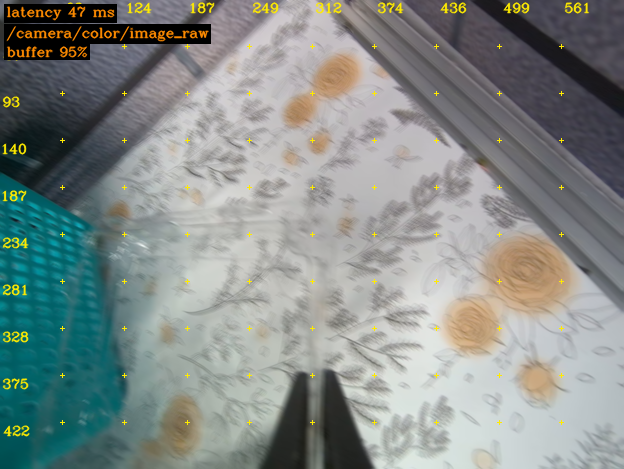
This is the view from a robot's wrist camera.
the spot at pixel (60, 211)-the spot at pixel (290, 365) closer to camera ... The spot at pixel (290, 365)
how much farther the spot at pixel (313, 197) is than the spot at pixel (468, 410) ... 0.061 metres
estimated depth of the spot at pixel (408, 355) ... 0.162 metres
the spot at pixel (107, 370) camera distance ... 0.225 metres
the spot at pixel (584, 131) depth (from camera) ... 0.176 metres
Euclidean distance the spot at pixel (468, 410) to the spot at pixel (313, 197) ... 0.158 metres
